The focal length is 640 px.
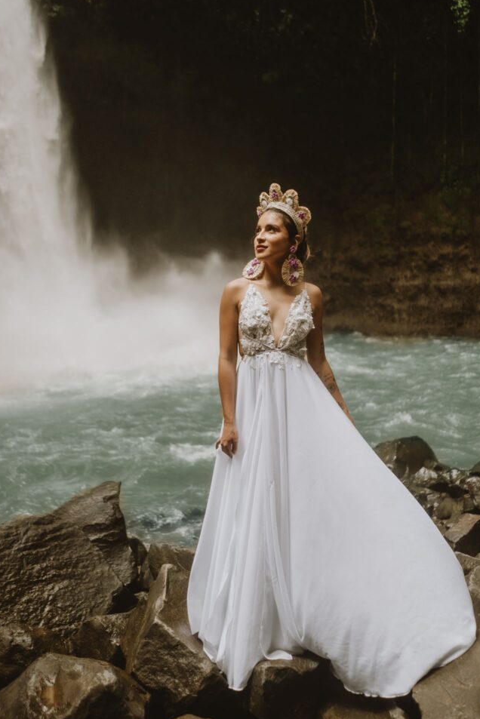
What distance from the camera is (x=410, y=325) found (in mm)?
15012

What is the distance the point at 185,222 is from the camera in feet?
57.0

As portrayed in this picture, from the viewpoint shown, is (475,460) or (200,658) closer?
(200,658)

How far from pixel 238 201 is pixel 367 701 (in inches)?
612

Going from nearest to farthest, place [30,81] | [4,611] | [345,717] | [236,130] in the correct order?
[345,717]
[4,611]
[30,81]
[236,130]

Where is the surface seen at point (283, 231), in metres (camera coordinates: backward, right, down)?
(-3.02, 0.20, -0.60)

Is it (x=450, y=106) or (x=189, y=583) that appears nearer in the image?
(x=189, y=583)

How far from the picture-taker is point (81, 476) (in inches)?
285

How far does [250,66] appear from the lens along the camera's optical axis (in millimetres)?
15663

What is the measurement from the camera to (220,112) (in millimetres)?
16694

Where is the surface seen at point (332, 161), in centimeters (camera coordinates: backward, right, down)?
(-1656, 239, -511)

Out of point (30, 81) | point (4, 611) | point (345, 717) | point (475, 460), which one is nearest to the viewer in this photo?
point (345, 717)

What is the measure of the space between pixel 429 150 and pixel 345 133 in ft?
7.17

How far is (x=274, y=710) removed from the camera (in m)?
2.75

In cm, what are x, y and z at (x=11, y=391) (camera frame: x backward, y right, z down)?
(-1053, -373, 53)

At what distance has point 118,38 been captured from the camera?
14.8 metres

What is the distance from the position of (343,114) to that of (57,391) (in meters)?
10.5

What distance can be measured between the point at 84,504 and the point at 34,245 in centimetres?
1110

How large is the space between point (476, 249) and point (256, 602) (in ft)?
44.7

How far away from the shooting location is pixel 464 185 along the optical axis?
49.8 ft

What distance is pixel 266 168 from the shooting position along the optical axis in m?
17.0

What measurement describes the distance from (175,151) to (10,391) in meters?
9.19

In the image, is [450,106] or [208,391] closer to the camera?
[208,391]
